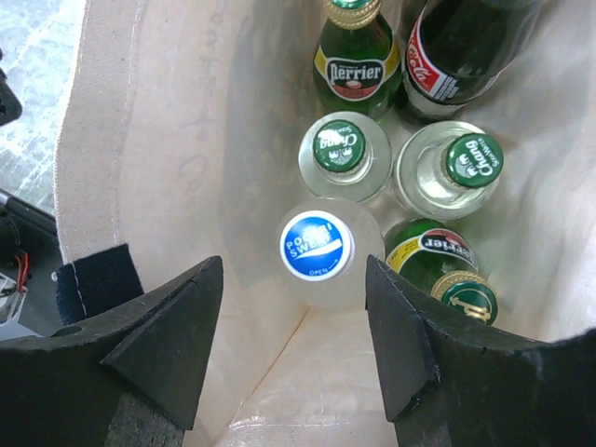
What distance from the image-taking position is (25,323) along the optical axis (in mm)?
417

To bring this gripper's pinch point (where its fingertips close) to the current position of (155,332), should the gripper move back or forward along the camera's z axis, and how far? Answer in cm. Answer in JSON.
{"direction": "back", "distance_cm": 6.4}

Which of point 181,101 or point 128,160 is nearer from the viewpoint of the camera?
point 128,160

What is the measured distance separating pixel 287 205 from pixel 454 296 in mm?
162

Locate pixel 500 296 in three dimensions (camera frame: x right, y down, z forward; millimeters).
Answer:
(118, 45, 219)

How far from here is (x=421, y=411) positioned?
2.99 inches

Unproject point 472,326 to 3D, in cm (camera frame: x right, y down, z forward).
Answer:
(3.7, 2.3, 8.0)

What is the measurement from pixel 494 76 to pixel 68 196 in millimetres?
212

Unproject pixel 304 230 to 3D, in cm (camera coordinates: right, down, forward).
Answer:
(0.0, 0.4, 15.1)

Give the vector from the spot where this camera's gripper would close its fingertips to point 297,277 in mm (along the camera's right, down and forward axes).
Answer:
(2, 5, 5)

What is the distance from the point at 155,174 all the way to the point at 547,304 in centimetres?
18.1

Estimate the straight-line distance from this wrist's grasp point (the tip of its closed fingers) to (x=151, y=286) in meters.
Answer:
0.061

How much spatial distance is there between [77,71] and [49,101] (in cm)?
36.0

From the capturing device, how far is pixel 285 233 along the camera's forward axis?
0.152m

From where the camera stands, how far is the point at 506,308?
202mm

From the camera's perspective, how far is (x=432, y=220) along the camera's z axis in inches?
10.32

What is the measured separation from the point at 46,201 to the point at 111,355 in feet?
1.411

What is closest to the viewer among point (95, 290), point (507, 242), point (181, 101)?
point (95, 290)

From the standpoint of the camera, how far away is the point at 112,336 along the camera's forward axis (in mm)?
71

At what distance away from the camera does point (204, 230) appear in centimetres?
20.1

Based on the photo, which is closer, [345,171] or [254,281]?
[345,171]

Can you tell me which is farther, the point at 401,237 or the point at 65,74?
the point at 65,74

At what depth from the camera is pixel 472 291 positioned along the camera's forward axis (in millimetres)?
162

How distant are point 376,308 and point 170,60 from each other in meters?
0.133

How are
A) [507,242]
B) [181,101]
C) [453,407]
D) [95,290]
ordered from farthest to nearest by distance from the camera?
[507,242] → [181,101] → [95,290] → [453,407]

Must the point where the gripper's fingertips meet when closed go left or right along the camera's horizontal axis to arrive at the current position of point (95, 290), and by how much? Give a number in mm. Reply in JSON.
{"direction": "left", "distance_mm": 69}

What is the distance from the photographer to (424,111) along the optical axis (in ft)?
0.905
